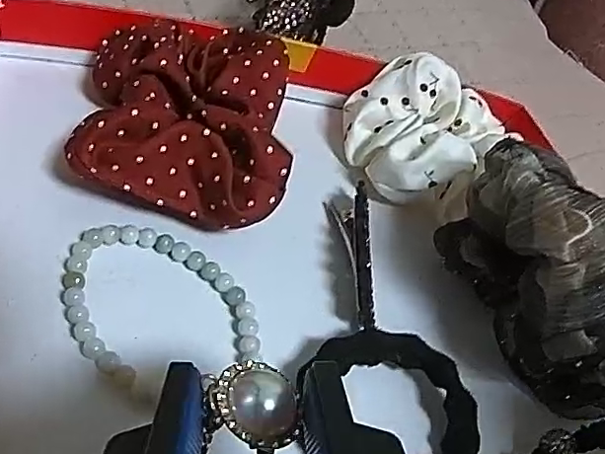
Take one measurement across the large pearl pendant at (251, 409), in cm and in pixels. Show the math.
Real size ~ 1.4 cm
Endpoints: (233, 432), (281, 373)
Size in the image = sqrt((281 - 233)**2 + (432 - 373)**2) = 76 px
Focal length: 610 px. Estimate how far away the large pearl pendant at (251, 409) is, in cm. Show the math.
Distance = focal length * real size / size in the image = 610 * 1.4 / 76 = 11.2 cm
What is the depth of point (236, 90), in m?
0.21
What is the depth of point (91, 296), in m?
0.17
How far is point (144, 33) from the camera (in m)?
0.22
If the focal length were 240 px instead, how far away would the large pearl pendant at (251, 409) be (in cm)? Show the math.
Distance = focal length * real size / size in the image = 240 * 1.4 / 76 = 4.4 cm
